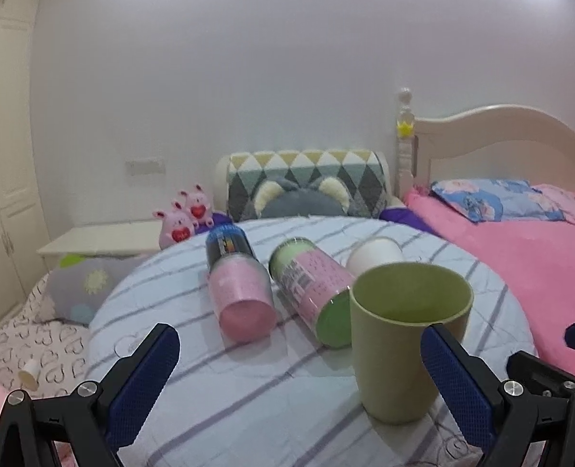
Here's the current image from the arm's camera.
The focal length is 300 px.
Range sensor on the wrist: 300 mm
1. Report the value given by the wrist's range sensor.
300 mm
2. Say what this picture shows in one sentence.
The picture shows a robot gripper facing a group of colorful cylindrical objects on a pale surface in a bedroom-like setting.
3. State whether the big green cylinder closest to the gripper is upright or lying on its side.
The big green cylinder is standing upright.
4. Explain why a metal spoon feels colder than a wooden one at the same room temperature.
Metal conducts heat away from your hand faster than wood does.
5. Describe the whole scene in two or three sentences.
Several cylindrical objects in green, pink, dark blue and white sit on a pale surface in front of the robot's dark gripper. Behind them are soft toys, a cream patterned piece of furniture and a bed with pink bedding. A plain pale wall fills the background.
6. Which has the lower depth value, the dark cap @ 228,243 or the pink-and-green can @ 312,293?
pink-and-green can
